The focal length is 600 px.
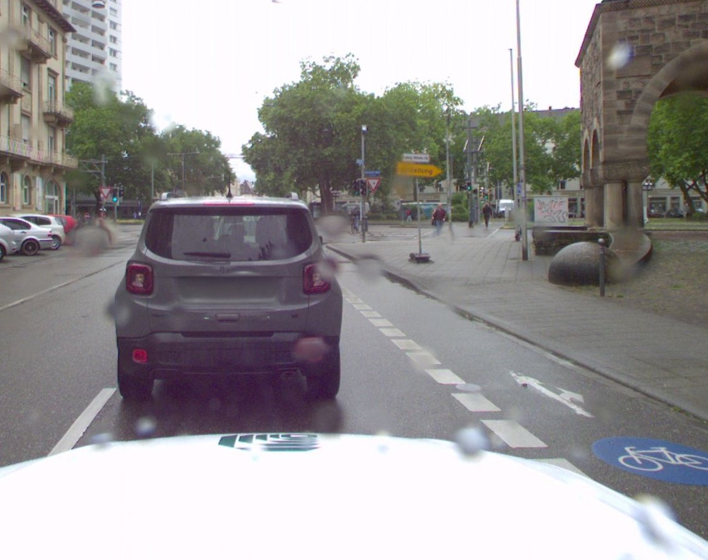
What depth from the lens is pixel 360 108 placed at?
68669 mm

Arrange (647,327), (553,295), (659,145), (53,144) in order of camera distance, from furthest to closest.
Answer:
(659,145) → (53,144) → (553,295) → (647,327)

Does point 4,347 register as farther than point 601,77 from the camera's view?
No

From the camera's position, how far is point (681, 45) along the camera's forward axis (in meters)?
16.5

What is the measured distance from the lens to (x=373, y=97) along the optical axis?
7000 cm

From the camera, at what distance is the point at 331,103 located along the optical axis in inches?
2917

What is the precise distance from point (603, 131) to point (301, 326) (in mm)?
15366

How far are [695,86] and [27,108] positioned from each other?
34926 mm

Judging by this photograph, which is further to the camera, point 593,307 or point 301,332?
point 593,307

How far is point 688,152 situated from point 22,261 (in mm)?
60999

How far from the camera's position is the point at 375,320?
8.71 meters

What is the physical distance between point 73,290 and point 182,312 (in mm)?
8831

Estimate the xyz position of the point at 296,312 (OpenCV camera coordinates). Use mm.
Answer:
(-463, 228, 4486)

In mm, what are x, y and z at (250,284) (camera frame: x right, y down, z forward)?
(-803, 31, 4443)

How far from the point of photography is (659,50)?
16.6m

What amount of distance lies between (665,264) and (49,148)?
39.5 metres

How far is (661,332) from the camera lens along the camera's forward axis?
7.89m

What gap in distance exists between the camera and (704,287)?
1089cm

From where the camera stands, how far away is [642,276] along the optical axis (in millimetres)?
12175

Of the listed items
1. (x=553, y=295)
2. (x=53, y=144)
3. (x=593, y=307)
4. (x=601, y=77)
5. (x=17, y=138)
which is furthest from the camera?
(x=53, y=144)

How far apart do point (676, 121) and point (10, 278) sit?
64.4 m

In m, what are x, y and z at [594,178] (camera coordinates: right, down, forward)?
(7.34, -3.26, 20.33)

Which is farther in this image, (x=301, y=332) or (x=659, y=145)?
(x=659, y=145)
